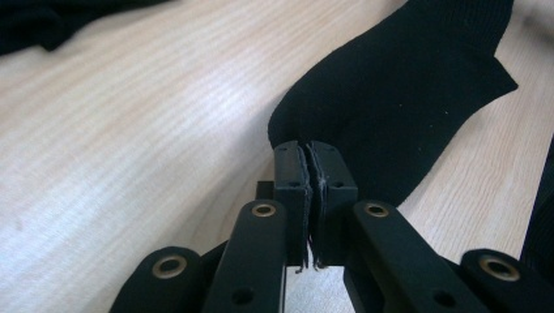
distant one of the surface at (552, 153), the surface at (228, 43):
surface at (552, 153)
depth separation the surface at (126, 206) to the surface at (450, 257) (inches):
1.0
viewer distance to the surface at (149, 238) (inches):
4.6
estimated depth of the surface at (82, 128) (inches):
5.1
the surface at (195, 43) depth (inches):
6.7
